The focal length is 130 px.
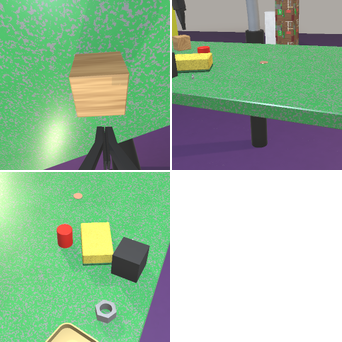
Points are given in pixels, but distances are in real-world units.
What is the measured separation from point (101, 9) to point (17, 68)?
0.117m

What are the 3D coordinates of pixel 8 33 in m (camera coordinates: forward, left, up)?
(0.140, 0.077, 0.053)

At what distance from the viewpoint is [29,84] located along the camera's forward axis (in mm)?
178

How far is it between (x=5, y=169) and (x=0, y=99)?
24.4cm

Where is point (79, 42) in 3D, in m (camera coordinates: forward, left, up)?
(0.141, 0.005, 0.046)

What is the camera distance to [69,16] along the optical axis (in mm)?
127

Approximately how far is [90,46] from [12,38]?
0.081 metres

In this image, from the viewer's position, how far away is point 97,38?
137 millimetres

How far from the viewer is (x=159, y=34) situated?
0.427 feet

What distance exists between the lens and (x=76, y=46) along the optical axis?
14.4cm

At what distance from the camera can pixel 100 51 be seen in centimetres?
14.6

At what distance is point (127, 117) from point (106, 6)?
0.529 ft

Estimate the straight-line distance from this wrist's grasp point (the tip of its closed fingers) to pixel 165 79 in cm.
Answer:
11.1

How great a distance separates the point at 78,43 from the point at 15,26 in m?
0.063

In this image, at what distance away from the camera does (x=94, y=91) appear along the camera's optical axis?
0.380ft

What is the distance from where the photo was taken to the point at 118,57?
13.1 cm

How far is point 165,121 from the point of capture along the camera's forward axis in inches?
8.29

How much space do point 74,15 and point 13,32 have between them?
0.066 metres

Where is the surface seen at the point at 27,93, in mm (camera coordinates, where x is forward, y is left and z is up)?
(188, 79, -12)
